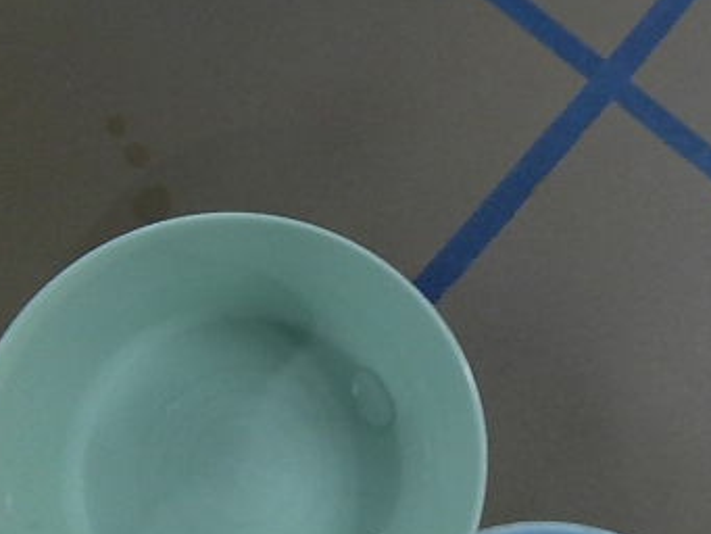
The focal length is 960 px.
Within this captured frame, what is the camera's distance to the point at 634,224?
0.890 feet

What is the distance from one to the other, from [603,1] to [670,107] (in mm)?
38

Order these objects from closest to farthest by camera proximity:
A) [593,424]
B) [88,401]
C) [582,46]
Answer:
1. [88,401]
2. [593,424]
3. [582,46]

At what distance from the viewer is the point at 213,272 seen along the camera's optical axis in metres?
0.242

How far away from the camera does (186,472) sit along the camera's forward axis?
243mm

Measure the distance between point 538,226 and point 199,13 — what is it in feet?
0.362

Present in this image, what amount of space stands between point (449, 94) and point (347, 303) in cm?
7.1

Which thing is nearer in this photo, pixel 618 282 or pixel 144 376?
pixel 144 376

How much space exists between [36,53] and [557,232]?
0.486ft

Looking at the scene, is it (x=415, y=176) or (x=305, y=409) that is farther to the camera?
(x=415, y=176)

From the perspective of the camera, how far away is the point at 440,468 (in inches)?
9.29

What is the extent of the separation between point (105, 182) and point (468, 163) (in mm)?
97

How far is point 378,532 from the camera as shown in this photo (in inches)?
9.47

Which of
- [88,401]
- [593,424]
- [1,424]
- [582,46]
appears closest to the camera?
[1,424]

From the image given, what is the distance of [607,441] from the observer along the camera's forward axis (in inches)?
10.17

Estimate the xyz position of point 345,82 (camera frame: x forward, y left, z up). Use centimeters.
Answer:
(27.3, 0.3, 5.1)

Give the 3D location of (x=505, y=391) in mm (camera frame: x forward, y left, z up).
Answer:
(259, -41, -34)

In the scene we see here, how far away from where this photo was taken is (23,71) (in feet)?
0.875

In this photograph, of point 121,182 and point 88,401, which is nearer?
point 88,401

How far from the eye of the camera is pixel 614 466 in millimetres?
257

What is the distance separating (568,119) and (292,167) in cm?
8.0

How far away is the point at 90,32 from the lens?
270mm

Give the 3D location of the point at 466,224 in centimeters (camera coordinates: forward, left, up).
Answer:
(26.7, -3.1, 1.2)
